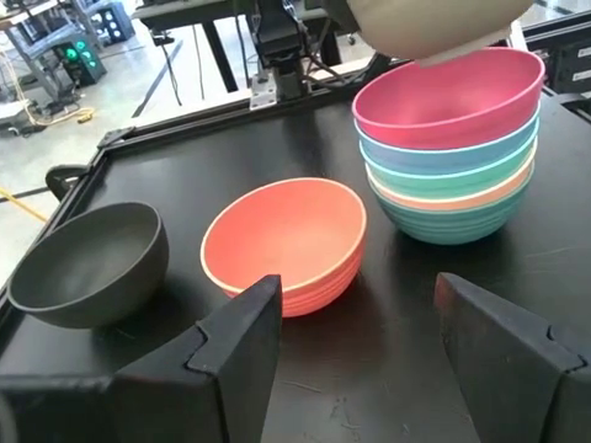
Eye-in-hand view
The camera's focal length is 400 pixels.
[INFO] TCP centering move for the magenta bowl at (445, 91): right 10.7 cm and up 4.6 cm
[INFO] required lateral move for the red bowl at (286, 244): left
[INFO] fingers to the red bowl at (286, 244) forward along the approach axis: 28.7 cm
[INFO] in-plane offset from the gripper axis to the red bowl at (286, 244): left 5.1 cm and down 10.4 cm
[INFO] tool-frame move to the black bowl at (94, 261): left 26.9 cm, down 13.3 cm and forward 30.5 cm
